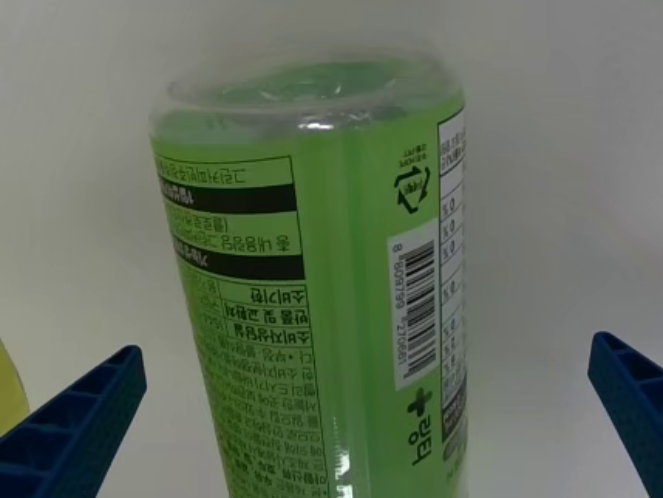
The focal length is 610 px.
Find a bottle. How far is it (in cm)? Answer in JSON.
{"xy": [331, 368], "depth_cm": 11.2}
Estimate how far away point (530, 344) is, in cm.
16.4
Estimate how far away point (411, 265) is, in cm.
11.1
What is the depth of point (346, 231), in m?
0.102
